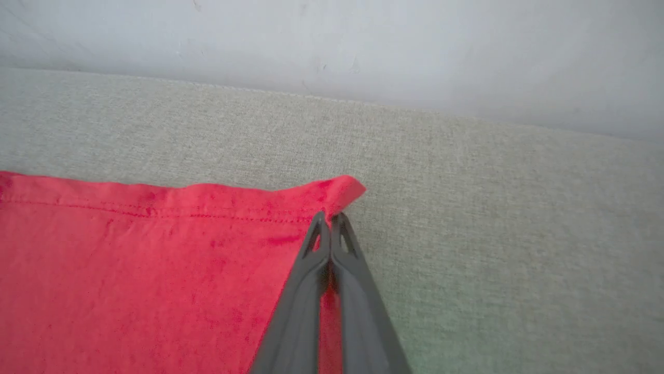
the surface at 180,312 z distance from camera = 0.12 meters
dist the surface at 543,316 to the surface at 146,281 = 0.20 meters
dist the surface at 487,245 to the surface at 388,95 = 0.20 meters
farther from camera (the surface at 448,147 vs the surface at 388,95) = The surface at 388,95
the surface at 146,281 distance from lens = 0.13 meters
